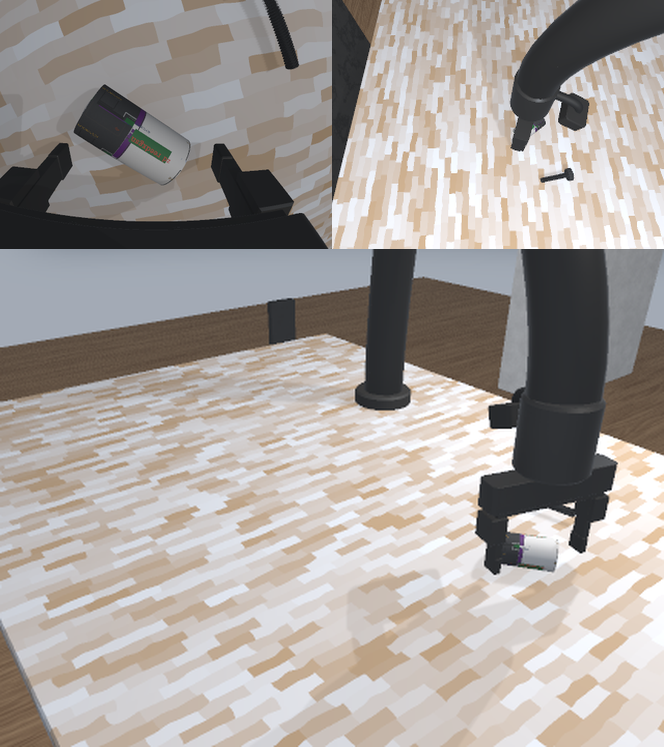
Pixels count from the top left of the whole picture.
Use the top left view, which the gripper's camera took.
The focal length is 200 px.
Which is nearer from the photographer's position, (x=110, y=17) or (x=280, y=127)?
(x=110, y=17)

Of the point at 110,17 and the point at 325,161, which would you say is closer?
the point at 110,17

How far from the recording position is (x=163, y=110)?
0.429ft

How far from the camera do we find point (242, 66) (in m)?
0.122

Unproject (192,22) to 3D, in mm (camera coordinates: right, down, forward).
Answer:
(16, -60, 110)

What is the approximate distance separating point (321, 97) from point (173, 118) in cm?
12.3

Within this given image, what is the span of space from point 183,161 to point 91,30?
94 mm

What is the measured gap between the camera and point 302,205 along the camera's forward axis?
18.0 centimetres

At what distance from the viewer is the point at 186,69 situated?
0.121 meters

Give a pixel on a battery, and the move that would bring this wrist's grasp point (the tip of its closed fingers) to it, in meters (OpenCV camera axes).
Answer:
(132, 136), offset (0.000, -0.014, -0.023)

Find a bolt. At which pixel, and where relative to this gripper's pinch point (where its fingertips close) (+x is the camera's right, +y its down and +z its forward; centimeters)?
(282,34), offset (8.5, -7.2, -2.6)

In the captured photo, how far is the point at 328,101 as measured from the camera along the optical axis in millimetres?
134

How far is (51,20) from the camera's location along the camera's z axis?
0.103 metres

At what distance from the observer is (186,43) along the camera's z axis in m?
0.115

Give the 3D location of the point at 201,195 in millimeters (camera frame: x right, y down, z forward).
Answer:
(29, 58, 161)

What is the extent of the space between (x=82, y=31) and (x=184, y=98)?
0.251 feet

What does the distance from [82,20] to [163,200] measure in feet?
0.477

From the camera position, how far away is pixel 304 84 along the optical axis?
12.8 centimetres
